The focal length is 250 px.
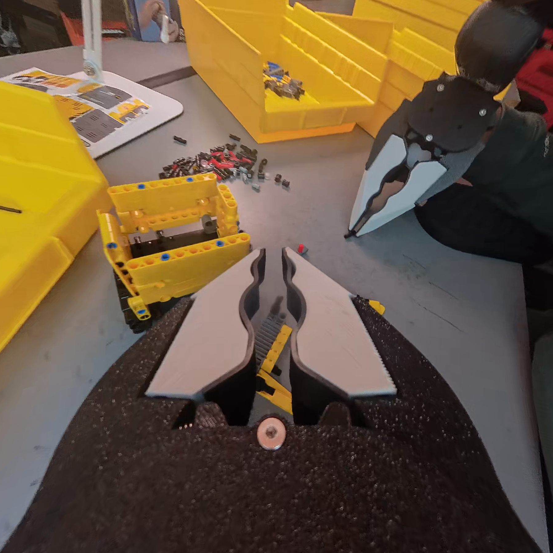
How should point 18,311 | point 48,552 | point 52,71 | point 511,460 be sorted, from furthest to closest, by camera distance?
point 52,71 > point 511,460 > point 18,311 > point 48,552

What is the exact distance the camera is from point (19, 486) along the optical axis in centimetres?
13.1

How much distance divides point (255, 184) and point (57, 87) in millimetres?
289

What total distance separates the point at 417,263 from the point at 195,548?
0.986 ft

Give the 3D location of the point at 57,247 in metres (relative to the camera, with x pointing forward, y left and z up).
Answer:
(0.163, 0.143, 0.019)

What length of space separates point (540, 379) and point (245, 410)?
0.789 ft

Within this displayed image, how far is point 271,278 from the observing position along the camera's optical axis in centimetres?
23.3

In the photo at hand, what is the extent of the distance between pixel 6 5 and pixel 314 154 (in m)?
2.385

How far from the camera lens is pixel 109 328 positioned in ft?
0.598

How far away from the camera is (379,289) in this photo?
0.248 meters

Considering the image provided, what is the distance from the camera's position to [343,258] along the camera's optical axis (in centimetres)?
26.3

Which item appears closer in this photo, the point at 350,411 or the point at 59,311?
the point at 350,411

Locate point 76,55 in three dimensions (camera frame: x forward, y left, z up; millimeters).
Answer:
(401, 321, 355)

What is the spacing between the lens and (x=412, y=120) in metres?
0.239

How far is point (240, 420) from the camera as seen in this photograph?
0.163 m

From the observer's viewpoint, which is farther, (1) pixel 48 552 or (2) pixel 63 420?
(2) pixel 63 420

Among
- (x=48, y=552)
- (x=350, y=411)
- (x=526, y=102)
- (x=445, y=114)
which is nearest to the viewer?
(x=48, y=552)

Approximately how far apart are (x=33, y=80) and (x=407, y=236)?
53.3 cm

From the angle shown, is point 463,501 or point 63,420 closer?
point 463,501

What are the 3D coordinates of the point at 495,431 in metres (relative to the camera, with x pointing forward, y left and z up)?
(0.190, -0.169, -0.119)

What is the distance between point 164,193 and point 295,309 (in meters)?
0.132

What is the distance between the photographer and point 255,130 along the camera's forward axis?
342mm

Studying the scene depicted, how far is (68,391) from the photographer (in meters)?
0.157
